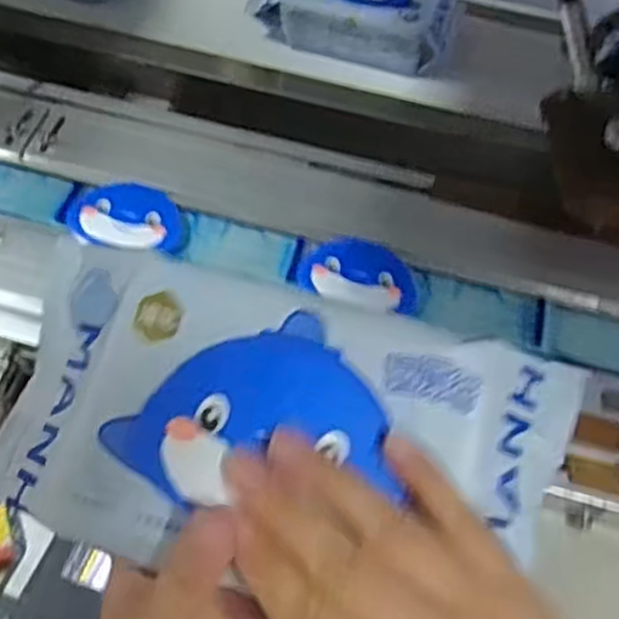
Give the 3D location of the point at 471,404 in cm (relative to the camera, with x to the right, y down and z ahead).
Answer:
(5.9, 3.3, 29.8)

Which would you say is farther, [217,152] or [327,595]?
[217,152]

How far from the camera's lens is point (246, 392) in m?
0.30

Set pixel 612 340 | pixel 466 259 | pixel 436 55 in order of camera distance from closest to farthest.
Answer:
pixel 612 340, pixel 466 259, pixel 436 55

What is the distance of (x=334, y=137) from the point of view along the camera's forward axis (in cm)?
85.3

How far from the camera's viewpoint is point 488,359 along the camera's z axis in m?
0.30

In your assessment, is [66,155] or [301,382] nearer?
[301,382]

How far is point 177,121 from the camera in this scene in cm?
74.0

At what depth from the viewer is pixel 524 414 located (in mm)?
322

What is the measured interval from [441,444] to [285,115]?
0.63m

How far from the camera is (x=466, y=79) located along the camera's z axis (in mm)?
796

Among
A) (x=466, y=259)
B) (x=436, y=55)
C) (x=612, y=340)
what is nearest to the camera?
(x=612, y=340)

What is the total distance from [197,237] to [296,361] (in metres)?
0.37

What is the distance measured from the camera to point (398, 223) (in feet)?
2.30

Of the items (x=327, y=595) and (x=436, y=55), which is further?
(x=436, y=55)

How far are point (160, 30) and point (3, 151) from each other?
0.27m

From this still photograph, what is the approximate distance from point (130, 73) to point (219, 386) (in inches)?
26.08

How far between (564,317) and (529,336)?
0.04 m

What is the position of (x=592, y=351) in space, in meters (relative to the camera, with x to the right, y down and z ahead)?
(0.216, 0.030, 0.621)

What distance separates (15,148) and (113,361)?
17.21 inches

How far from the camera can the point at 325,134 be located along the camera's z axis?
2.810 feet

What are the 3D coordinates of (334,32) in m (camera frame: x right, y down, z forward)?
(0.025, -0.285, 0.789)

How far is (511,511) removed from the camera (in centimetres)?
31.5
